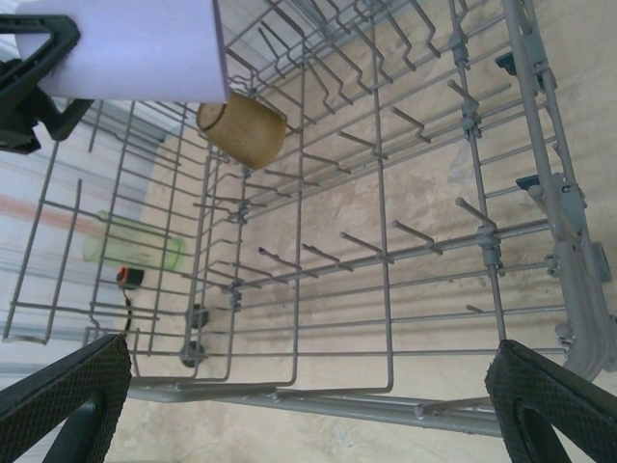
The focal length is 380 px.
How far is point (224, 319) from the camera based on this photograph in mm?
526

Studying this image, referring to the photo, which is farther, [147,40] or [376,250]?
[376,250]

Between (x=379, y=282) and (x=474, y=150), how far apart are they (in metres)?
0.148

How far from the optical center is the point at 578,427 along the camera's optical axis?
6.6cm

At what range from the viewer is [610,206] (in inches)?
10.25

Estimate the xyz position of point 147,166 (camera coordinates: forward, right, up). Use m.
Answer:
(0.916, -0.386, 0.152)

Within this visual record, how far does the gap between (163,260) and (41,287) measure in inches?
15.32

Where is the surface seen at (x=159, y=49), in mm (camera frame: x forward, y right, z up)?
(245, -96, 117)

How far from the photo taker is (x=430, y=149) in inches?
14.62

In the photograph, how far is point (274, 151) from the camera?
428 mm

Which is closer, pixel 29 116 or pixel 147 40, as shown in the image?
pixel 147 40

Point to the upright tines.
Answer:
(406,231)

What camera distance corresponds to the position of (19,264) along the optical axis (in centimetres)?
73.3

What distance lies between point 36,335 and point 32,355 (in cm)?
3.8

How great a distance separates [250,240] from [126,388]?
0.444 meters

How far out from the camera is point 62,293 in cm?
77.9

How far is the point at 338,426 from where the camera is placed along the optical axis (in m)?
0.359

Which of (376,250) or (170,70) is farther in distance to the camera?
(376,250)
